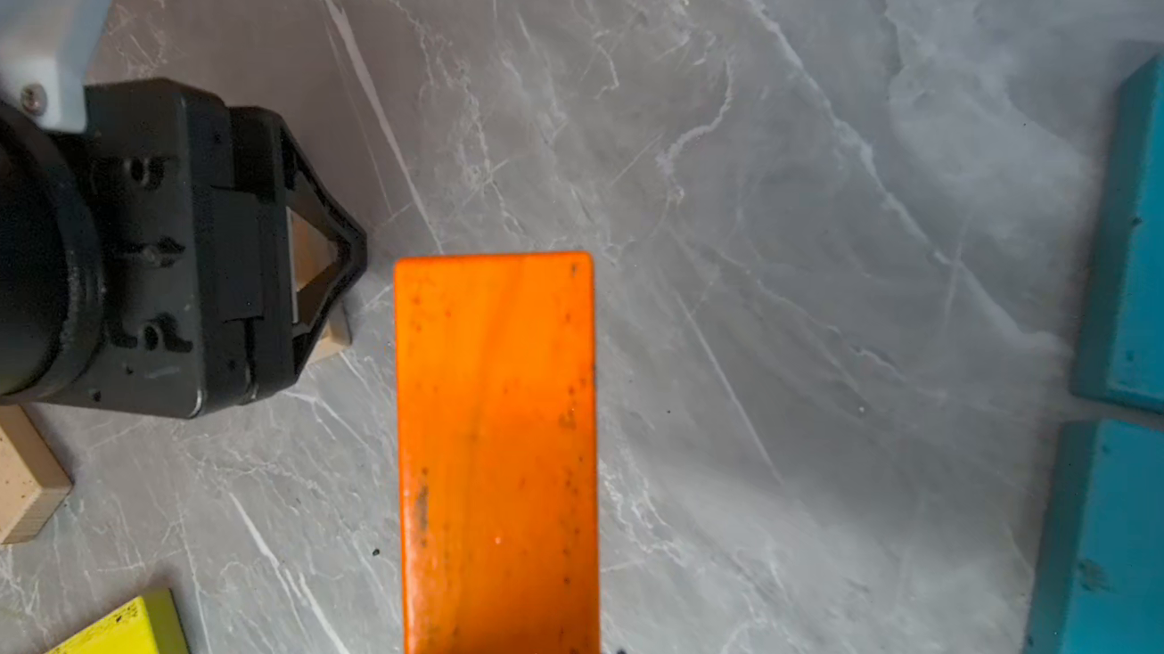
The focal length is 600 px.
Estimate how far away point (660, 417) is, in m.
0.196
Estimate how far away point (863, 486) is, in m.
0.178
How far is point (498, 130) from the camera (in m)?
0.227
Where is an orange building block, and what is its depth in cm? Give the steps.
Pixel: (497, 439)
Endpoints: (402, 581), (598, 578)
Span in the image = sqrt((598 - 402)^2 + (581 - 578)^2) = 196 px
True span ≈ 2.8 cm
Depth = focal length * true span / span in the image = 600 * 2.8 / 196 = 8.6 cm
